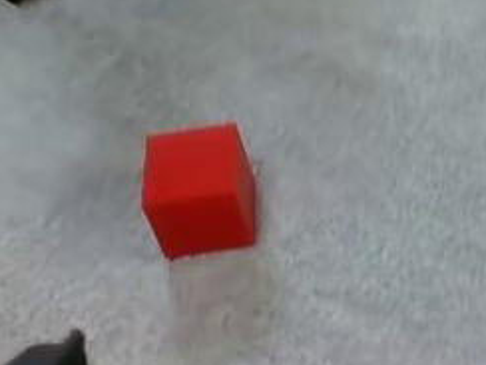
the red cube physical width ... 4.6 centimetres
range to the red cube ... 49.8 centimetres
